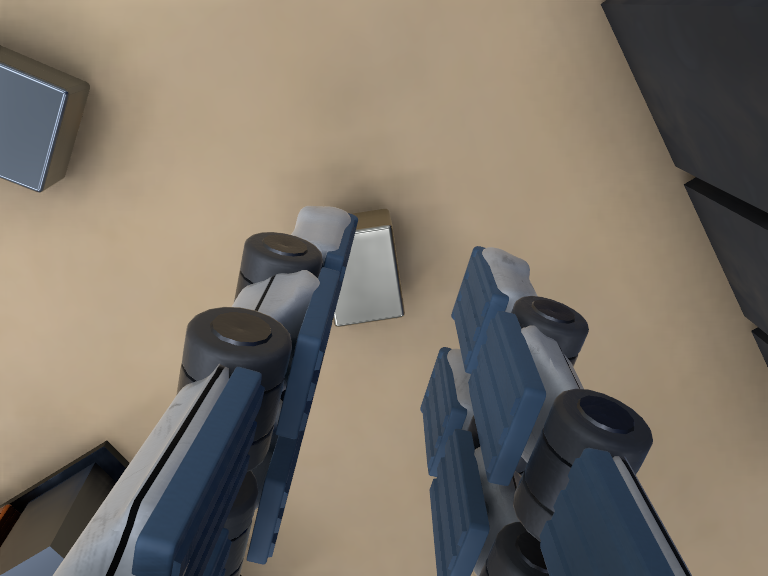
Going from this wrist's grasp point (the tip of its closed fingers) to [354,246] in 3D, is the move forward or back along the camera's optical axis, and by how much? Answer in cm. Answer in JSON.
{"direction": "forward", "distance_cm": 13.6}

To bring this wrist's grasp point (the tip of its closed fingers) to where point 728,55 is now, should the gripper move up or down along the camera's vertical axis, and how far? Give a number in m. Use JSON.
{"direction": "up", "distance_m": 0.084}

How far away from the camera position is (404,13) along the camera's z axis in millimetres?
274

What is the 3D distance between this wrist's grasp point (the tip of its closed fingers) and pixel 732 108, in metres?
0.149

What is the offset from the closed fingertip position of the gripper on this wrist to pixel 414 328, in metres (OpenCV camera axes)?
(0.014, 0.004, 0.182)

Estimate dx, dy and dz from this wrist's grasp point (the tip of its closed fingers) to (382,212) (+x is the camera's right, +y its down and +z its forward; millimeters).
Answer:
(-2, -49, 150)

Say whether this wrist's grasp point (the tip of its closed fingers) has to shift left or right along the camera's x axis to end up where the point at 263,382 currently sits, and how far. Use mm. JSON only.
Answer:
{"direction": "left", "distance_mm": 18}

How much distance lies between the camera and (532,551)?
0.362 feet

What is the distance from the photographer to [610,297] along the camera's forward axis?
1.082ft

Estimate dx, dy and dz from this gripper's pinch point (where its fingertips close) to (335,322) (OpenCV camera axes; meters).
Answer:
(-0.023, 0.000, 0.150)

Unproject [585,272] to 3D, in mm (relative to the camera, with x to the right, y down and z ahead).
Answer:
(96, -7, 324)

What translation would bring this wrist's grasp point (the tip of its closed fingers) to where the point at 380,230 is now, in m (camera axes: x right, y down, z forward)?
(-0.003, -0.039, 0.134)

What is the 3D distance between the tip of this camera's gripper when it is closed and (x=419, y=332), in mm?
183

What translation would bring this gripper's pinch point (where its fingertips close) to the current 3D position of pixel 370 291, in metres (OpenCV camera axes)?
(-0.007, -0.014, 0.144)

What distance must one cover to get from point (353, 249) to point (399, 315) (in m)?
0.037

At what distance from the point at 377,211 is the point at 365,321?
0.049 meters

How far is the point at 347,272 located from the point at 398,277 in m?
0.022

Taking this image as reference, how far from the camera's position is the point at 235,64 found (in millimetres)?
279

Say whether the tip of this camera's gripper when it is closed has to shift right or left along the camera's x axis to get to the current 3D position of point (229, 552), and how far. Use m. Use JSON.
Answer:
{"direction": "left", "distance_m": 0.026}

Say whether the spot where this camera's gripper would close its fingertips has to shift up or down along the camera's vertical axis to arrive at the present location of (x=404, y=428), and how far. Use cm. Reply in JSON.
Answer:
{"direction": "down", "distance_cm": 5.8}
